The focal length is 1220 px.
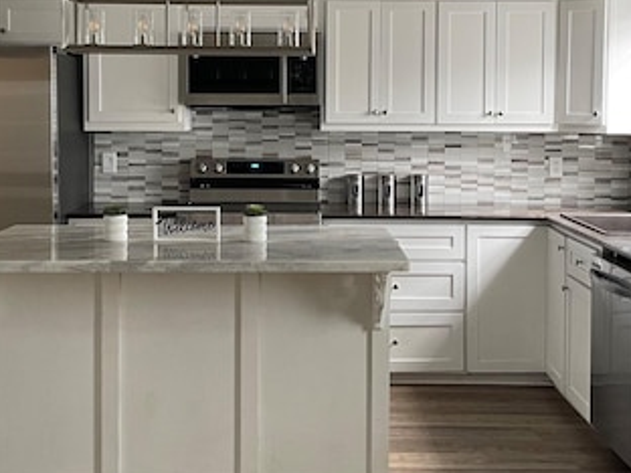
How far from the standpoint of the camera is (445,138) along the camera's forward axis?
7.03 m

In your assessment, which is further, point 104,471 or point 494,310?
point 494,310

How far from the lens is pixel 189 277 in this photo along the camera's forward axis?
4.34 metres

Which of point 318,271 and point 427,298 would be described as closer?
point 318,271

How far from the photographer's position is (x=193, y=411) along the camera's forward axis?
173 inches

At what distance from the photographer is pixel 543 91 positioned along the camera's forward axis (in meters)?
6.60

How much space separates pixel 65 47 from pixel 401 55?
2379 mm

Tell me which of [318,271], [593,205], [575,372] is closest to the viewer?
[318,271]

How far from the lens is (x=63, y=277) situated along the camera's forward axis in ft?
14.2

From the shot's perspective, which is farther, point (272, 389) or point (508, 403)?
point (508, 403)

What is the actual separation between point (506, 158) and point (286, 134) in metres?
1.28

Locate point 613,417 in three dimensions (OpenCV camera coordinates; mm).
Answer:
(1202, 729, 4907)

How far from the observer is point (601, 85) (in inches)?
252

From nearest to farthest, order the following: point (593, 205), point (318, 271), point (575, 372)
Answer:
point (318, 271) → point (575, 372) → point (593, 205)

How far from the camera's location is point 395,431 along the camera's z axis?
18.2 feet

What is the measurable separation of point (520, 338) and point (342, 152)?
1.52m

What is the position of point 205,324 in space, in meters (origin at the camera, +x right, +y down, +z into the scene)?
(-0.40, 0.32, 4.37)

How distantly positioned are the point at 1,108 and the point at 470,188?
2679 millimetres

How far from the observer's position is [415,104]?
663 cm

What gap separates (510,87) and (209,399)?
299 centimetres

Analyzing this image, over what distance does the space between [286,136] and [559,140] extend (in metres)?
1.58

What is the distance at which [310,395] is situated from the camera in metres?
4.40

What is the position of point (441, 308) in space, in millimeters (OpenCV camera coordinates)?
(670, 380, 6450)
